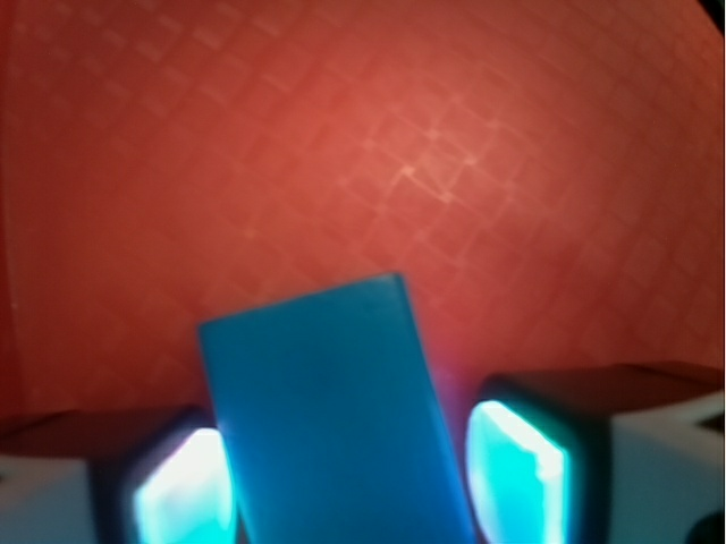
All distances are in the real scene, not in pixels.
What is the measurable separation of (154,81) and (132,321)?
45 mm

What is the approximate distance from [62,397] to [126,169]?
0.044m

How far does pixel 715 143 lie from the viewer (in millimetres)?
68

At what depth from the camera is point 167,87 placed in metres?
0.068

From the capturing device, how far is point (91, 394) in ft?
0.218

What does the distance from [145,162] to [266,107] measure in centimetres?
2.5

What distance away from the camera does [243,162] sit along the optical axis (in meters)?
0.068

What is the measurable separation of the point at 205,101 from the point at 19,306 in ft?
0.174

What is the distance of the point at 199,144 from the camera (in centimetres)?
6.8

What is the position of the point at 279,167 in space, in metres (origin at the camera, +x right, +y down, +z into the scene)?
(-0.012, -0.020, 0.068)

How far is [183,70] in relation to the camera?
68mm

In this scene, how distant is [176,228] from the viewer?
0.067 metres

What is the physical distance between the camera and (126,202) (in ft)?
0.221

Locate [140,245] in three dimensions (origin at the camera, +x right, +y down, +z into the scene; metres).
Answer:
(-0.037, -0.006, 0.067)

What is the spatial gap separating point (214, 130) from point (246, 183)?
0.038 ft

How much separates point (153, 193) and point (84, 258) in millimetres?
18

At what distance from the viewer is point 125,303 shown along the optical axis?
6.7cm

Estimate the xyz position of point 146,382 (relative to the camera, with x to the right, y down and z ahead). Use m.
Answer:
(-0.036, 0.019, 0.066)
